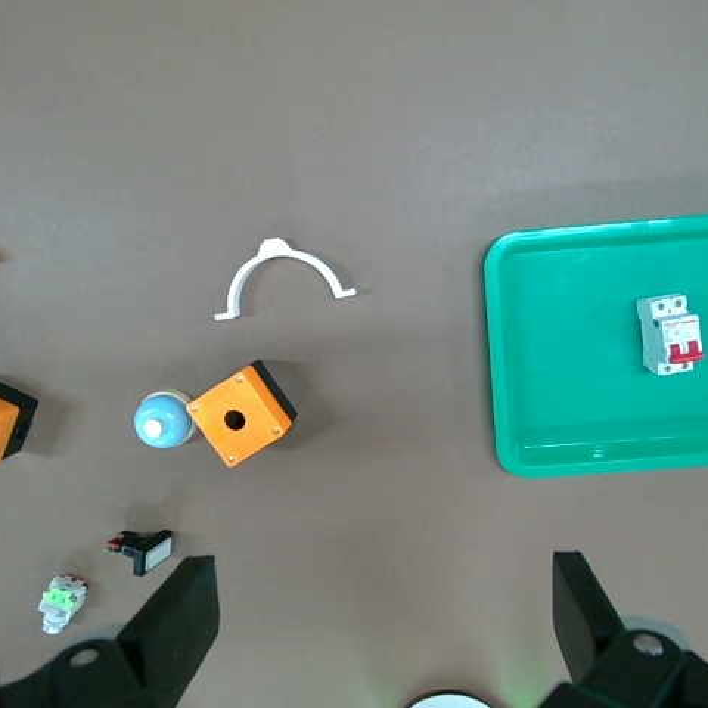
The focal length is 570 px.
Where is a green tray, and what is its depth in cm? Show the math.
Pixel: (581, 409)
Opposite edges: (647, 222), (665, 466)
Apparent size = √((665 − 647)² + (466 − 222)²) = 245 px
True size ≈ 26.1 cm
Depth = focal length × true size / apparent size = 570 × 26.1 / 245 = 60.7 cm
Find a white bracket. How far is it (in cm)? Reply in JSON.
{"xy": [276, 247], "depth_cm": 59.7}
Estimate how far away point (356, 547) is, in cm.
67.5
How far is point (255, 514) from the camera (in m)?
0.67
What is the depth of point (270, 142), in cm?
58.6
